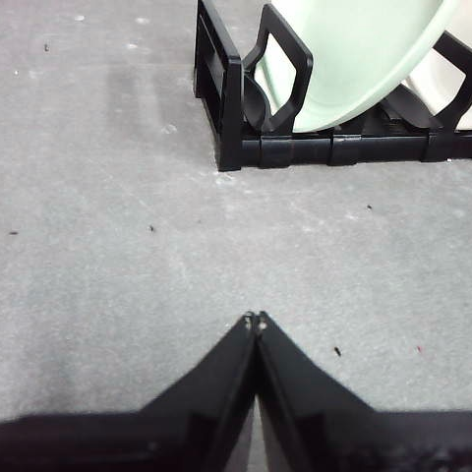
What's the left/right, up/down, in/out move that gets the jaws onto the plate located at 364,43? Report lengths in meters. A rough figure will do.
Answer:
Relative to the jaws and in their own frame, the plate located at 364,43 is 0.07 m to the right, 0.09 m up and 0.22 m forward.
